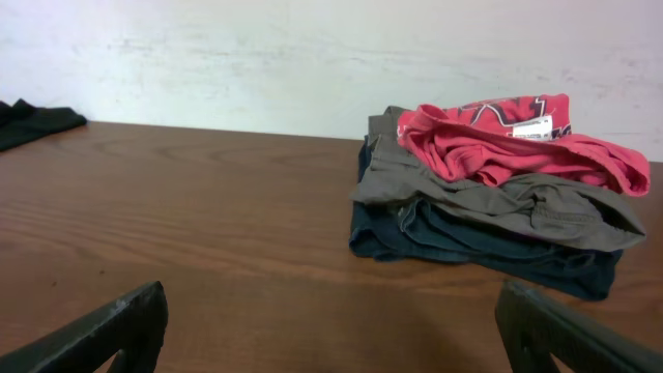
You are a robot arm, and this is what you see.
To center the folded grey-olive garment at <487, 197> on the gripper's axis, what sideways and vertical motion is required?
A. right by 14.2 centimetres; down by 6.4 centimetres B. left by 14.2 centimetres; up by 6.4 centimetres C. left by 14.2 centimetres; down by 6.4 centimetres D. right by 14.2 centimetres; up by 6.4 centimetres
A
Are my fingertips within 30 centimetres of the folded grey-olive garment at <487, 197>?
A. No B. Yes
B
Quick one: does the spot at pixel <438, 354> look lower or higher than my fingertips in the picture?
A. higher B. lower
B
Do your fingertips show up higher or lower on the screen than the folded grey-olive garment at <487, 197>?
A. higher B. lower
B
